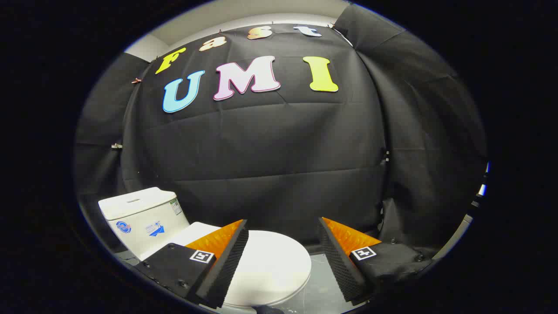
black cloth wall pixel = (279,166)
the spot at (260,144) depth (from camera) (mm) = 656
the spot at (399,199) depth (mm) = 571
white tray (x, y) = white tray not found
